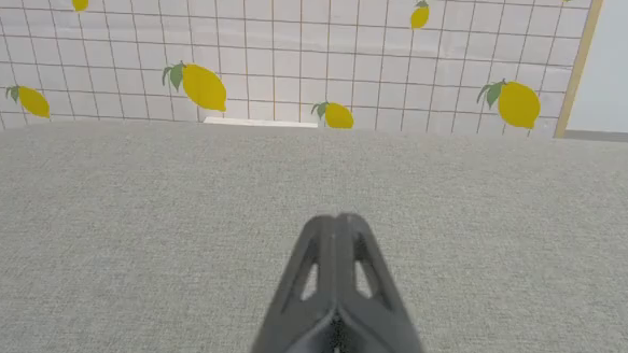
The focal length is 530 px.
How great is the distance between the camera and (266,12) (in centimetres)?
92.6

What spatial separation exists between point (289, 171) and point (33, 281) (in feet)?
0.618

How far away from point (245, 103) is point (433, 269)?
0.768 metres

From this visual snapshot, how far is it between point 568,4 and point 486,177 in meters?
0.652

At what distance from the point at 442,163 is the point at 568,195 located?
0.095m

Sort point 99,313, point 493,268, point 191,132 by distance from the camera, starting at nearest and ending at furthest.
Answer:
point 99,313 → point 493,268 → point 191,132

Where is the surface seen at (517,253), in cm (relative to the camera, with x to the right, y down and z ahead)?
(12.3, 4.6, 31.5)

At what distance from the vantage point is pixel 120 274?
0.295m

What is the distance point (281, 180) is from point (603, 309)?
223 millimetres

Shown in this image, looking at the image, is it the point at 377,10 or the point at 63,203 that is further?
the point at 377,10

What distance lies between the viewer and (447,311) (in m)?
0.271

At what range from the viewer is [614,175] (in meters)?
0.414

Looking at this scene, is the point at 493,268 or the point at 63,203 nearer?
the point at 493,268

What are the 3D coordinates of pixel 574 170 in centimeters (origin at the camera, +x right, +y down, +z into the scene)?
(20.9, -0.5, 41.8)

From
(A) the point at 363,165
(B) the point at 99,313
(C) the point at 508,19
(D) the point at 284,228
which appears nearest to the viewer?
(B) the point at 99,313

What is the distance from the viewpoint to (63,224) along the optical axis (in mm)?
340

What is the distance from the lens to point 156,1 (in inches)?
36.38

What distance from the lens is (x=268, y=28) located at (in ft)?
3.082

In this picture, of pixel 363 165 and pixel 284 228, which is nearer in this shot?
pixel 284 228

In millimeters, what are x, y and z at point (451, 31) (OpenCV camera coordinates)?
(242, -256, 930)

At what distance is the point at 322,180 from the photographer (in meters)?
0.390

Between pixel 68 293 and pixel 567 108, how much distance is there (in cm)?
95.3

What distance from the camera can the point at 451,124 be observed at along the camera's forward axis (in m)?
1.008
